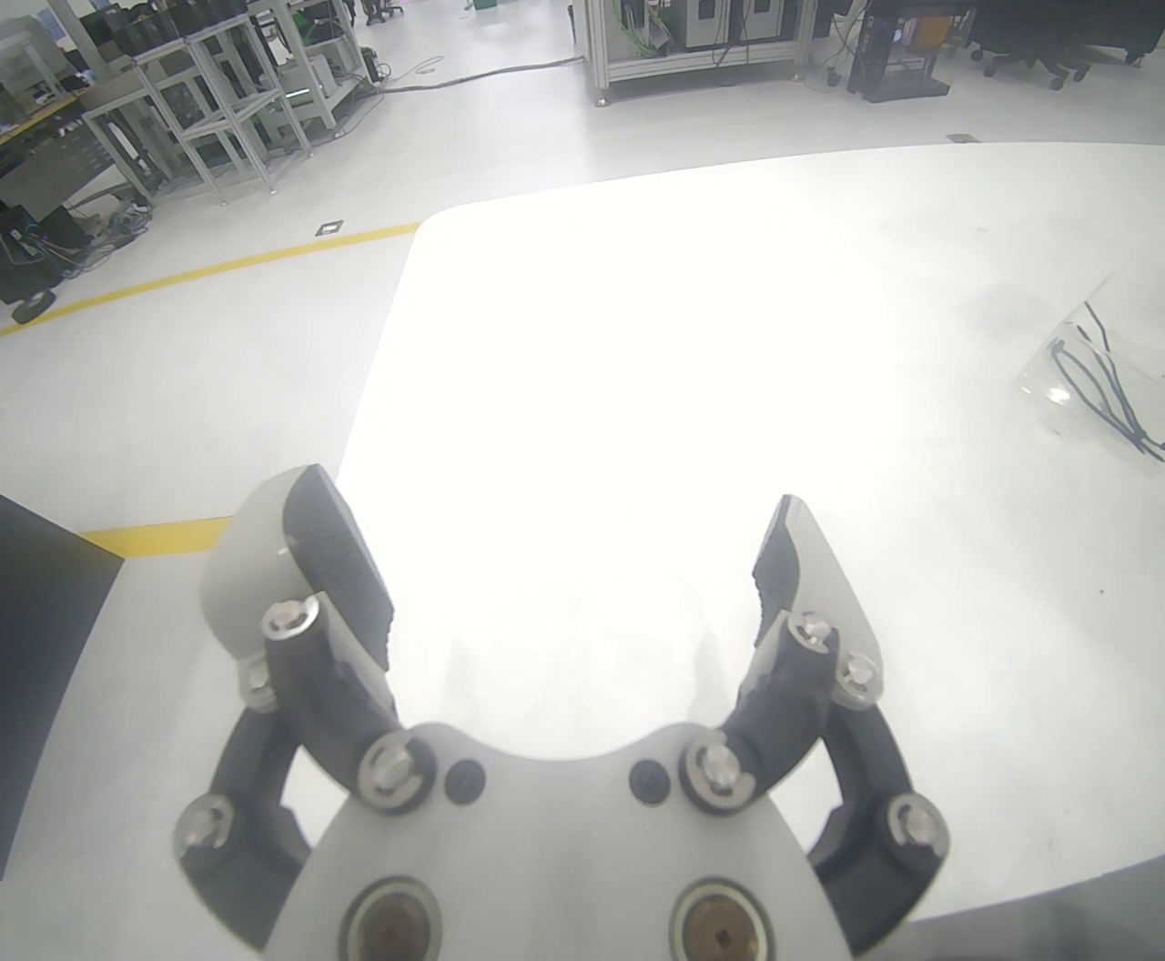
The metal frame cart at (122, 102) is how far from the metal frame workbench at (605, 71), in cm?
295.4
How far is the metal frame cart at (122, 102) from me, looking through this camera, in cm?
228.8
